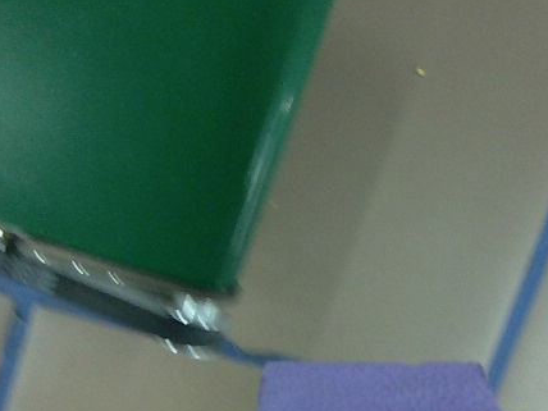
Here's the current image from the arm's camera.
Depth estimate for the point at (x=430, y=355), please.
Roughly 29.6 centimetres.

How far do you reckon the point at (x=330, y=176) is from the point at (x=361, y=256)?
About 4.3 centimetres.

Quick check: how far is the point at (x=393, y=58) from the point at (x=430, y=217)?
It comes to 7.8 centimetres.

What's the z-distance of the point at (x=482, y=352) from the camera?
Its depth is about 29.5 centimetres.

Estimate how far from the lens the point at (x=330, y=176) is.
Estimated at 28.6 centimetres.

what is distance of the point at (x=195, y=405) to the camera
It's 30.5 centimetres away.

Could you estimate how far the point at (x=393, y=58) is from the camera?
Estimated at 27.7 centimetres.

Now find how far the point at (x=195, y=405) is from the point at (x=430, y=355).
I'd say 12.4 centimetres.

